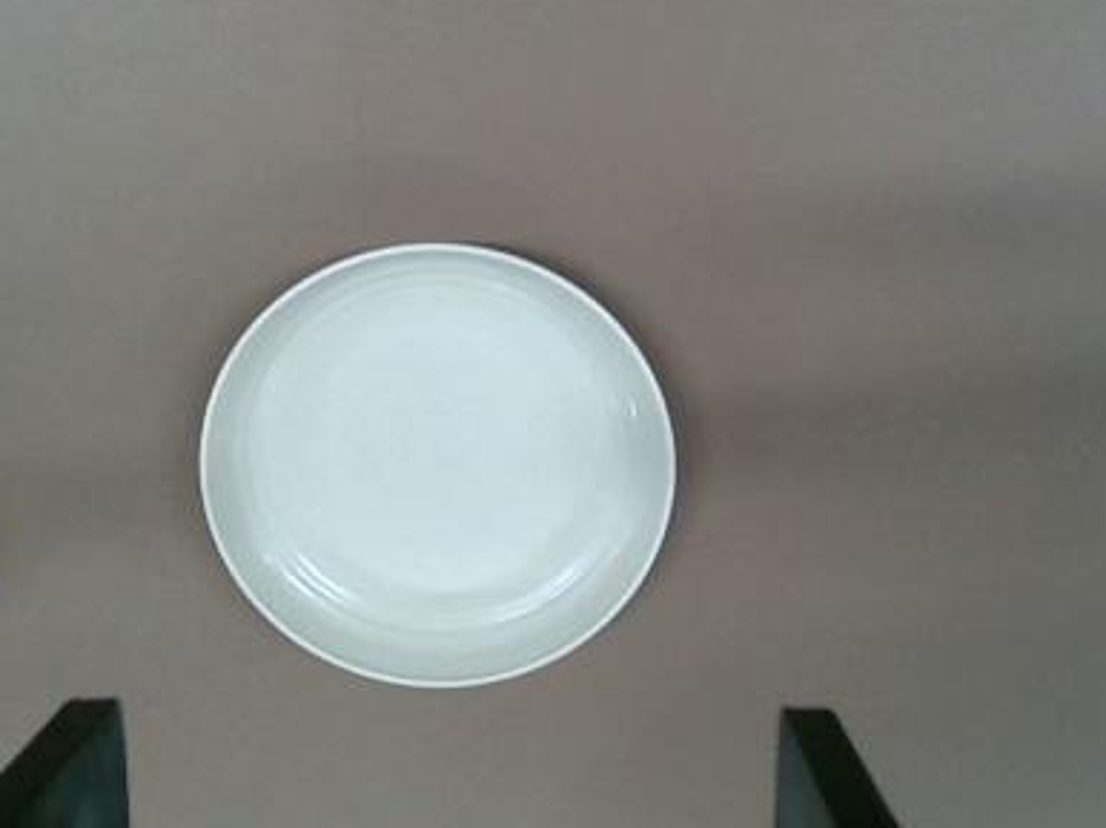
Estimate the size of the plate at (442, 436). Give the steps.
Physical span ~ 19.8 cm
Edge pixels: (202, 465), (674, 465)
Span in the image = 674 - 202 = 472 px
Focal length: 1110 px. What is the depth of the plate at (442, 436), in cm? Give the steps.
Distance from the camera = focal length * physical span / span in the image = 1110 * 19.8 / 472 = 46.6 cm
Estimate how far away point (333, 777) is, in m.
0.529
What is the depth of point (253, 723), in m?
0.522
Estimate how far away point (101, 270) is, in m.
0.465
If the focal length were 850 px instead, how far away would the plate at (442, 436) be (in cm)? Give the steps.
Distance from the camera = focal length * physical span / span in the image = 850 * 19.8 / 472 = 35.7 cm
